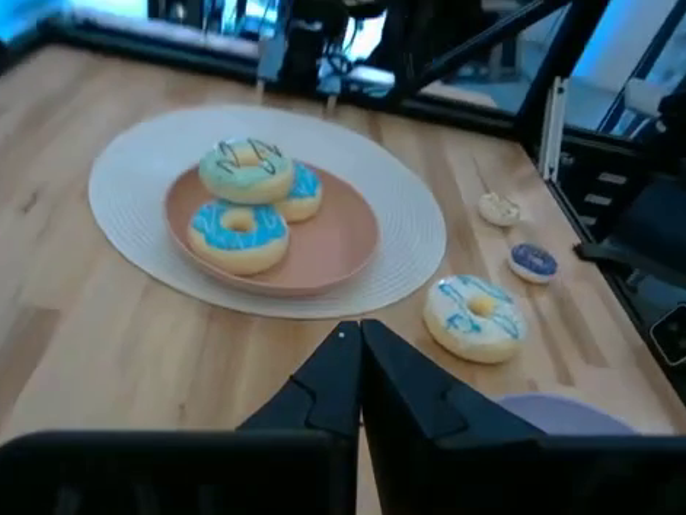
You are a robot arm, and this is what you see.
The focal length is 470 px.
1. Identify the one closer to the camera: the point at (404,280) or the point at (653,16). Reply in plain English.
The point at (404,280) is in front.
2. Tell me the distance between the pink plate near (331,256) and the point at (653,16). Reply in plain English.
~368.1 centimeters
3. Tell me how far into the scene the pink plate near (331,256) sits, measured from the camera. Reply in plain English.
Maybe 42.7 centimeters.
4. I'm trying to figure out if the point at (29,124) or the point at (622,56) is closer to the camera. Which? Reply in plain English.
The point at (29,124) is nearer the lens.
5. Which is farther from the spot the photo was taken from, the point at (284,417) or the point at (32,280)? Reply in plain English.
The point at (32,280), by depth.
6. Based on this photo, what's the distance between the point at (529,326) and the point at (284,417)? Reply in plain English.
Roughly 41.3 centimeters.
